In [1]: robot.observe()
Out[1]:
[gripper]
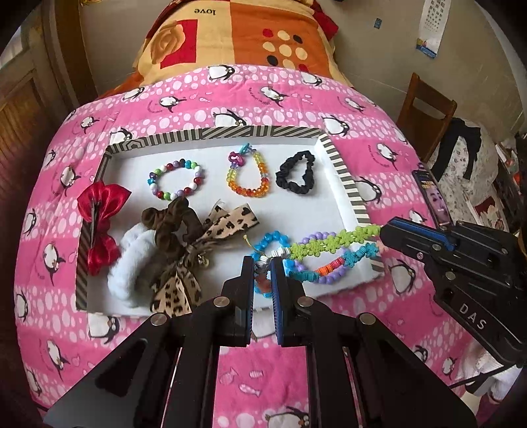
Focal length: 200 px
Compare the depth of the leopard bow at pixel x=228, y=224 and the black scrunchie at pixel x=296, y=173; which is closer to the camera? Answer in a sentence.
It's the leopard bow.
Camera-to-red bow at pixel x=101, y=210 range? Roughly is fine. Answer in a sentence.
The camera is 164 mm from the red bow at pixel x=101, y=210.
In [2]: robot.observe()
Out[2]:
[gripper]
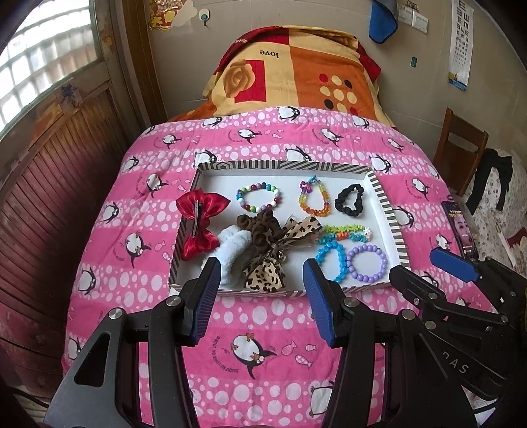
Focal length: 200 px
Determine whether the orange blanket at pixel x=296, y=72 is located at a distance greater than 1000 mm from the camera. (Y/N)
N
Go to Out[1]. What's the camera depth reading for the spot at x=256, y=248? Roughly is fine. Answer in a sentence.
I'd say 213 mm.
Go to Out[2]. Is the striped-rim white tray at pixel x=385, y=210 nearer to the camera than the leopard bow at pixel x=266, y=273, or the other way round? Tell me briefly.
Should be the leopard bow.
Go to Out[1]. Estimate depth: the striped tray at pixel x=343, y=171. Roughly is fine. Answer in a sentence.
The striped tray at pixel x=343, y=171 sits about 251 mm away.
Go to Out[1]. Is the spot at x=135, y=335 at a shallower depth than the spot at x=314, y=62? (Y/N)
Y
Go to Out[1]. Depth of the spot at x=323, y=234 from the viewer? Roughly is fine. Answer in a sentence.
The depth is 229 mm.
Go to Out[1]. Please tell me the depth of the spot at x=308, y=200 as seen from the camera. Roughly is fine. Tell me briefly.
Close to 258 mm.
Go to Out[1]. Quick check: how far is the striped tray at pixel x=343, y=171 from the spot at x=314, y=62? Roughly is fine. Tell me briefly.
roughly 347 mm
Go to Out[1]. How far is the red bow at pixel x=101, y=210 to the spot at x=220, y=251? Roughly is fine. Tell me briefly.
roughly 138 mm
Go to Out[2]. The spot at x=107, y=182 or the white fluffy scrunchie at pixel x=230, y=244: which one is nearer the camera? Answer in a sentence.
I'd say the white fluffy scrunchie at pixel x=230, y=244.
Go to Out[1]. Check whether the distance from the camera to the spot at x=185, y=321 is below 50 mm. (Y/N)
N
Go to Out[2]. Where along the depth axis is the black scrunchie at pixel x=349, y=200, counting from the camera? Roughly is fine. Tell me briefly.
Roughly 343 mm.
